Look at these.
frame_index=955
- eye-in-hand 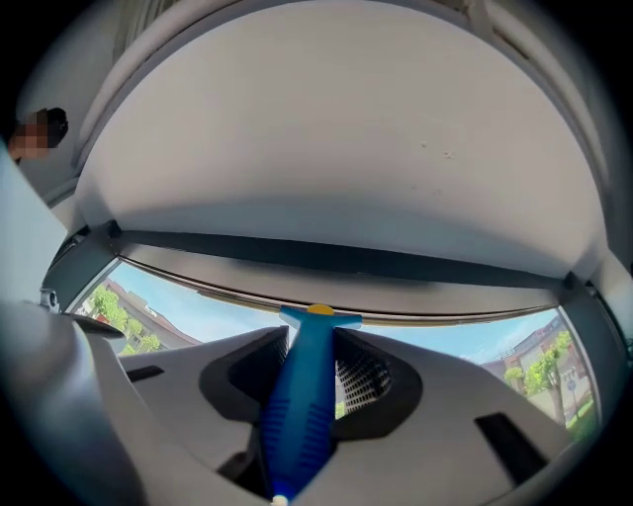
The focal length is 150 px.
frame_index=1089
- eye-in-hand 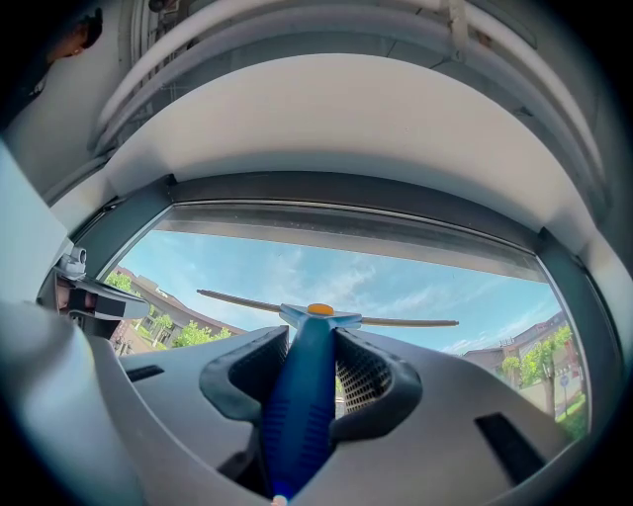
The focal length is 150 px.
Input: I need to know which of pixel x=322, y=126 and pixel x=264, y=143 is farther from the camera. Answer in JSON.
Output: {"answer": "pixel x=264, y=143"}
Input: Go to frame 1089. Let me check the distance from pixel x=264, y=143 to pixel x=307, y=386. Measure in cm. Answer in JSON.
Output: {"answer_cm": 47.9}
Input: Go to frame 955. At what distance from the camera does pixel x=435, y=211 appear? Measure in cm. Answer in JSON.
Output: {"answer_cm": 15.3}
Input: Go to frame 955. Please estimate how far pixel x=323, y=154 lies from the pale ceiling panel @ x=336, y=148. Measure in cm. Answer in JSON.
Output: {"answer_cm": 1.5}
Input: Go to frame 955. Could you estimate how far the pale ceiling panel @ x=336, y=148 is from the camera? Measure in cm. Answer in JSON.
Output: {"answer_cm": 13.2}
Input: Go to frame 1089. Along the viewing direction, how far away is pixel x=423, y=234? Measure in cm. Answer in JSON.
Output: {"answer_cm": 38.6}
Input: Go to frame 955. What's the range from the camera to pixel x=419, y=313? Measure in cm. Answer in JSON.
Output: {"answer_cm": 19.1}
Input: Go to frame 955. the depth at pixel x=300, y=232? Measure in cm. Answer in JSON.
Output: {"answer_cm": 20.4}
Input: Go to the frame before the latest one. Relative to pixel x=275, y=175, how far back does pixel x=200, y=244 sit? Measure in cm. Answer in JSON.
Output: {"answer_cm": 6.7}
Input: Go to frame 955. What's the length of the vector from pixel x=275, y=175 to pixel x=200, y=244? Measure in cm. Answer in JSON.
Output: {"answer_cm": 18.5}
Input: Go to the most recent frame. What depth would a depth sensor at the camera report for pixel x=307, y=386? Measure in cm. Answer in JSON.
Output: {"answer_cm": 6.1}
